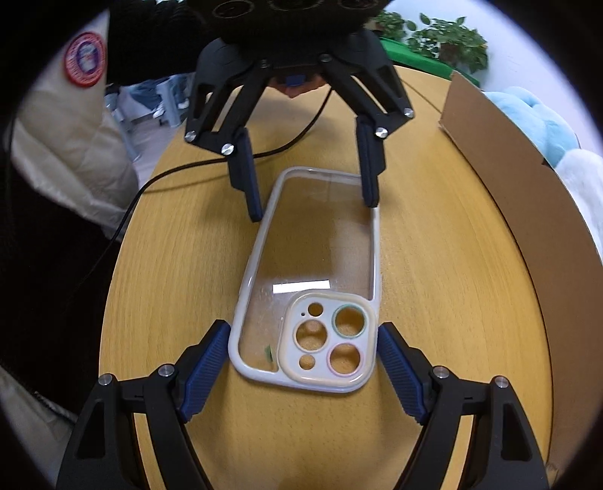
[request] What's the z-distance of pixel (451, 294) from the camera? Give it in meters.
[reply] 0.121 m
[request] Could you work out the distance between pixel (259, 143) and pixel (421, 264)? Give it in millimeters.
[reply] 172 mm
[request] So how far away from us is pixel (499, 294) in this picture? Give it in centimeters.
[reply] 12.0 cm
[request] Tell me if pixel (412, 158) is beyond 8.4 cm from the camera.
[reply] Yes
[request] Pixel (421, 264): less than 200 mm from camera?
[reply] Yes
